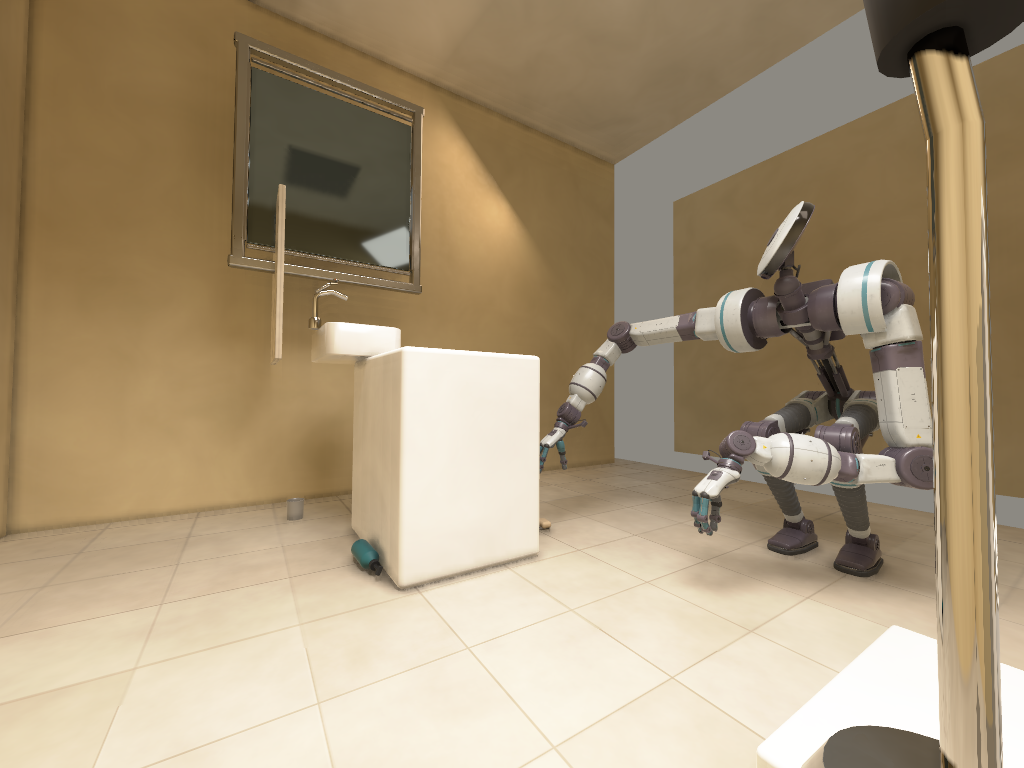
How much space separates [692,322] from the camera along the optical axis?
1.618m

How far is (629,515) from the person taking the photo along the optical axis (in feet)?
6.267

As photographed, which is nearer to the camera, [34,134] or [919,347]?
[919,347]

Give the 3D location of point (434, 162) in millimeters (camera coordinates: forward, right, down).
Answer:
(2596, -494, -1413)

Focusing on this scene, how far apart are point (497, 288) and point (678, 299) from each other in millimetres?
2268

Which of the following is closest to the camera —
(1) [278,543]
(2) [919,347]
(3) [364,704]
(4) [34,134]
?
(3) [364,704]

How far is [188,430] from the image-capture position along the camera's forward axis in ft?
6.227

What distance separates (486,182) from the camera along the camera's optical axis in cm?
280.2

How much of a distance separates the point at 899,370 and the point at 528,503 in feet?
3.744

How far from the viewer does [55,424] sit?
166.6 cm

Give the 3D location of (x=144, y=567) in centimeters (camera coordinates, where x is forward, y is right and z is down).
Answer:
(130.1, -117.5, 58.7)

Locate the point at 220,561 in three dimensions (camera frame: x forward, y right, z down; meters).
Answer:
(1.352, -0.969, 0.590)

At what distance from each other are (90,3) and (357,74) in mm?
1108

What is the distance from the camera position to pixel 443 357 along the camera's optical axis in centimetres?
123.5

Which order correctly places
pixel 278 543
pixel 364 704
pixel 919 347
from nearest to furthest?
pixel 364 704 → pixel 919 347 → pixel 278 543

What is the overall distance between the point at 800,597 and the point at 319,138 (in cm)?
257.4

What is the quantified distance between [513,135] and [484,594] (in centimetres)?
298.2

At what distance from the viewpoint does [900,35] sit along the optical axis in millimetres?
161

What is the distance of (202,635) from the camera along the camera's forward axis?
937 millimetres

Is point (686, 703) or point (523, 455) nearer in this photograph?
point (686, 703)

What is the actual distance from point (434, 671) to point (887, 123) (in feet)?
13.692

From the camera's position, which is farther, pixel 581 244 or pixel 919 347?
pixel 581 244

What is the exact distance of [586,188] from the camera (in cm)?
331.4
